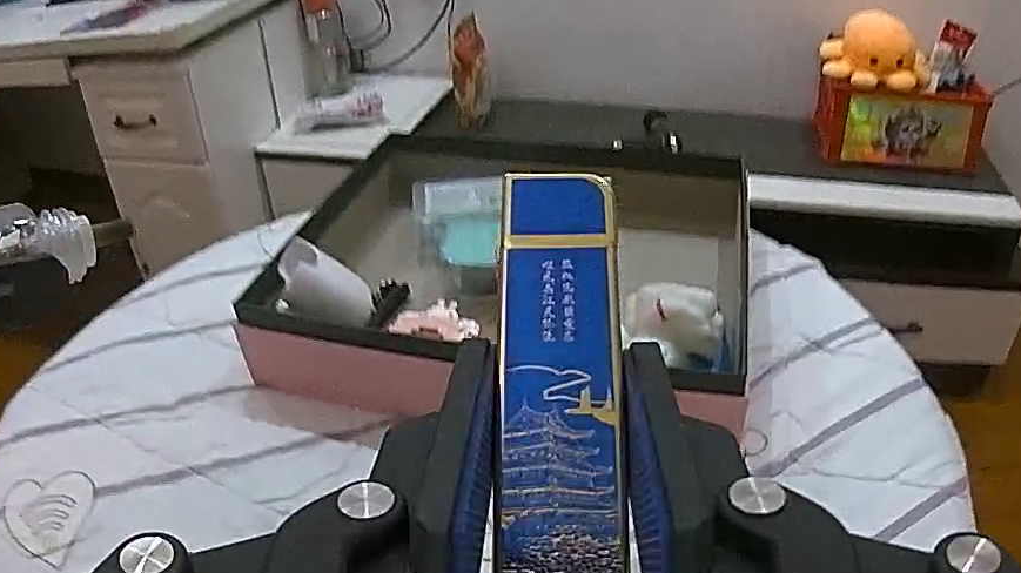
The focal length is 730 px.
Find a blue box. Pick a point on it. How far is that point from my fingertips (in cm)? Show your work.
Where the fingertips would meet: at (559, 382), depth ≈ 12.9 cm
Blue box: at (557, 436), depth ≈ 9.8 cm
Forward = object depth − fingertip depth = 9.8 − 12.9 = -3.1 cm
Right of the fingertips ≈ -0.1 cm
Down from the fingertips ≈ -0.1 cm
Total distance = √(forward² + right² + down²) = √((-3.1)² + (-0.1)² + (-0.1)²) = 3.1 cm
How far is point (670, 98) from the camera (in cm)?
153.8
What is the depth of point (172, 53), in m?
1.119
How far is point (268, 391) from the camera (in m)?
0.389
